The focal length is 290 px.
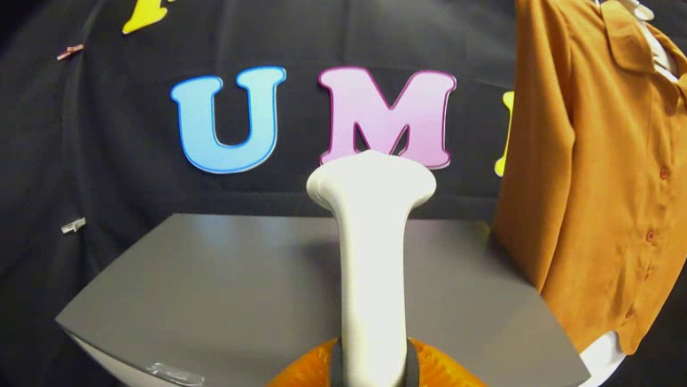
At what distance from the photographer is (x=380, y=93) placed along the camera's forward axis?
729 millimetres

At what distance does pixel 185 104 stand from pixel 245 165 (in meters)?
0.277

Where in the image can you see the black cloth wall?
(96, 156)

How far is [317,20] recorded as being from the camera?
2.126 feet

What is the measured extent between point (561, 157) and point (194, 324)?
0.387m

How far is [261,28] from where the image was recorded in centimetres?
64.2

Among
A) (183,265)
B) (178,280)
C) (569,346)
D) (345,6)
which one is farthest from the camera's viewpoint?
(345,6)

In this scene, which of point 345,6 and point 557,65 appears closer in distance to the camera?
point 557,65

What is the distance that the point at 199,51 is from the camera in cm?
64.1

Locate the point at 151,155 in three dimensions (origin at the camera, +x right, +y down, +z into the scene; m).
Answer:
(-0.580, -0.144, 0.729)

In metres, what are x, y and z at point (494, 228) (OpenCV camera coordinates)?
(0.216, 0.055, 0.375)

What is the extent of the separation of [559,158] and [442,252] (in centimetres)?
18.9

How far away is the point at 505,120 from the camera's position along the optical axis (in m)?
0.750

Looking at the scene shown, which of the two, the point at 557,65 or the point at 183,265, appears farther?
the point at 183,265

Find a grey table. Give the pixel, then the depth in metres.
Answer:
[220,298], 0.260 metres

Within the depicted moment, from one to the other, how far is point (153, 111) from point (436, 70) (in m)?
0.808

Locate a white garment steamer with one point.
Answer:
(372, 280)

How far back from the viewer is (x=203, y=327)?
21.3cm

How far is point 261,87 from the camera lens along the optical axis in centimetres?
70.3

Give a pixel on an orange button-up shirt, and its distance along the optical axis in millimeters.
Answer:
(605, 174), 219 millimeters

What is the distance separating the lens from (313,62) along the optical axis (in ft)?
2.270
